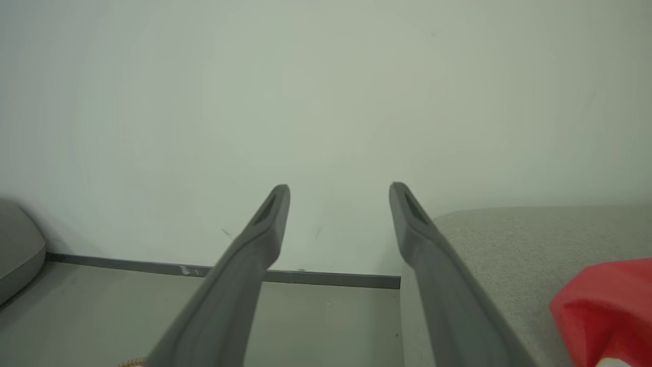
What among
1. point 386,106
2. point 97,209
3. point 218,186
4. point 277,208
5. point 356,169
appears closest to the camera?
point 277,208

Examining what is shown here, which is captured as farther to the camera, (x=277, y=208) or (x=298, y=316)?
(x=298, y=316)

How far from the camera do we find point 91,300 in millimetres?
740

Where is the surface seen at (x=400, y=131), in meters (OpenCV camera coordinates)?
(0.135, -0.091, 0.464)

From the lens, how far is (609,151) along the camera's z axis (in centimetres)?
40.8

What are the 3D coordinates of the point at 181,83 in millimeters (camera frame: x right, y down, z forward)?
(-286, -194, 500)

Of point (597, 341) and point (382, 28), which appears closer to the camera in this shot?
point (597, 341)

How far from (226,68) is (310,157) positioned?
0.746ft

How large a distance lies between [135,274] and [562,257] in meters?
1.060

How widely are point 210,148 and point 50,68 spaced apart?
0.403m

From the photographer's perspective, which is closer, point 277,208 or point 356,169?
point 277,208

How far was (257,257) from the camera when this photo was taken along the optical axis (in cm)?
7.8

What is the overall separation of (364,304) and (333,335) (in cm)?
11.1

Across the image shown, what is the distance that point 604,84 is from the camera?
1.204 ft

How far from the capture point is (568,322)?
18.0 centimetres

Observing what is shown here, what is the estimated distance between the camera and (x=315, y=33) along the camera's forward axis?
41.4cm

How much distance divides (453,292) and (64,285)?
1201mm

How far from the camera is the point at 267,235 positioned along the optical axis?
0.082 m

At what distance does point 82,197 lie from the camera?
28.32 inches

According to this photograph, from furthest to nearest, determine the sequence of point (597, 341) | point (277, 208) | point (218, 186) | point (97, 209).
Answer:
point (97, 209), point (218, 186), point (597, 341), point (277, 208)

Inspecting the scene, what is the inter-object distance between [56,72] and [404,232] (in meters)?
0.817

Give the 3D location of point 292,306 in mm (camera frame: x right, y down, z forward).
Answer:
(-85, 322, 655)

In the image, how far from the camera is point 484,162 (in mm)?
462
